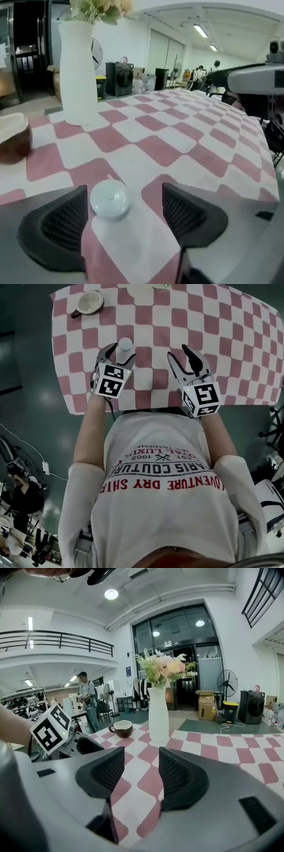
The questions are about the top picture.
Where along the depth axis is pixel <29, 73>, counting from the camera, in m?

It's roughly 1.672 m from the lens.

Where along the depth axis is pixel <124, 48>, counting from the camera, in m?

It's roughly 2.816 m from the lens.

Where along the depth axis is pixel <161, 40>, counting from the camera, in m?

It's roughly 3.785 m from the lens.

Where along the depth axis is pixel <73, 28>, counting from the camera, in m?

It's roughly 0.135 m from the lens.

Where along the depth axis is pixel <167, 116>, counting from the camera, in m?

It's roughly 0.376 m from the lens.

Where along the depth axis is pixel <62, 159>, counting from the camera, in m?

It's roughly 0.175 m from the lens.

